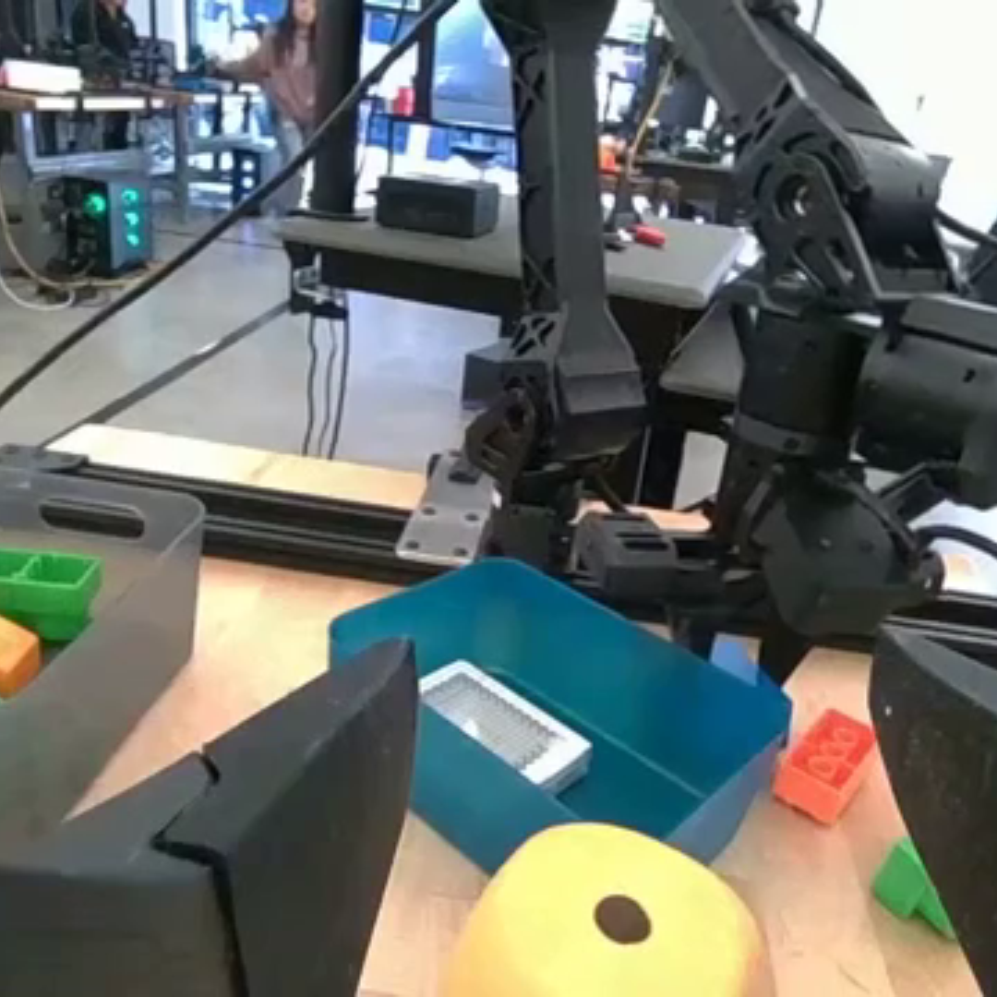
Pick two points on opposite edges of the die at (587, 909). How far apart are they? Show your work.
Physical size ≈ 8.4 cm
Edge pixels: (472, 909), (749, 909)
Size in pixels = 749 − 472 = 277 px
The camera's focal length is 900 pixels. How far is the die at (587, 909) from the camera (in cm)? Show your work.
Distance = focal length × physical size / size in pixels = 900 × 8.4 / 277 = 27.3 cm
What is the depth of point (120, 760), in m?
0.404
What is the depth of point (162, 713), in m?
0.437
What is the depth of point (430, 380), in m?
3.487
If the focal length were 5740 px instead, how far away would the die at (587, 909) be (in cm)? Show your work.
Distance = focal length × physical size / size in pixels = 5740 × 8.4 / 277 = 174.1 cm
